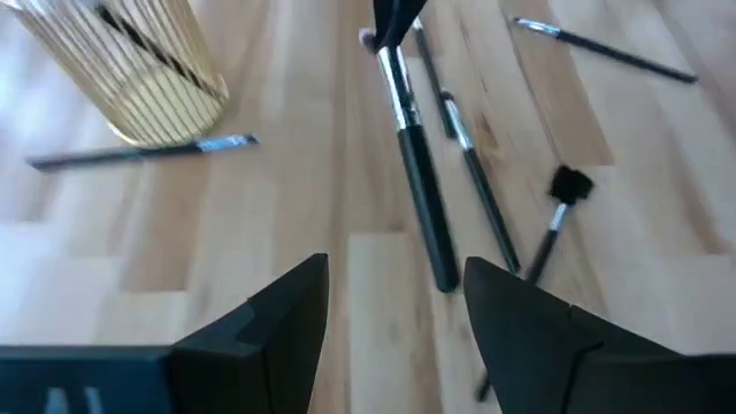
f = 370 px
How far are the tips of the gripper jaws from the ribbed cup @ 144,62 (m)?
Approx. 0.215 m
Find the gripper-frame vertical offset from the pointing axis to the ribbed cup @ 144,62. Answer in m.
Up by 0.063 m
